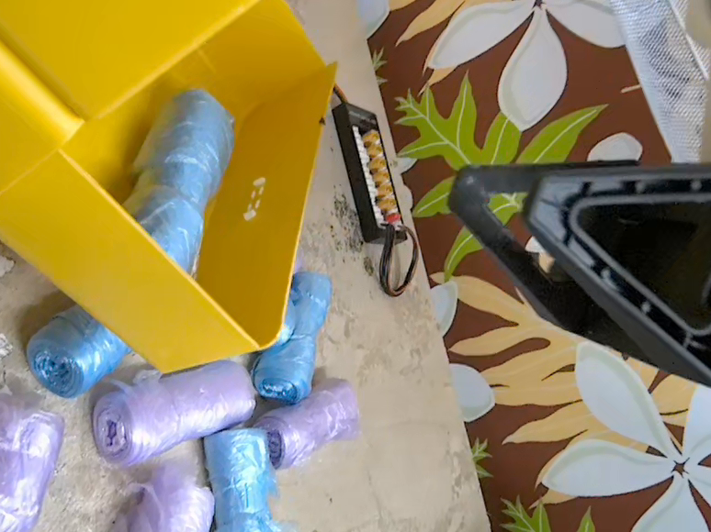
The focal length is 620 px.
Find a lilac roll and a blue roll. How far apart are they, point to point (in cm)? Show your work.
Lilac roll: pixel (174, 504), depth ≈ 32.1 cm
Blue roll: pixel (284, 366), depth ≈ 42.8 cm
Offset across the image ≈ 8.4 cm
Depth offset = 42.8 − 32.1 = 10.7 cm
Total distance = √(offset across the image² + depth offset²) = √(8.4² + 10.7²) = 13.6 cm
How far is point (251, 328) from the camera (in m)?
0.249
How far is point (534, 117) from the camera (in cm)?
72.6
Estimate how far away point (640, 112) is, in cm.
65.7
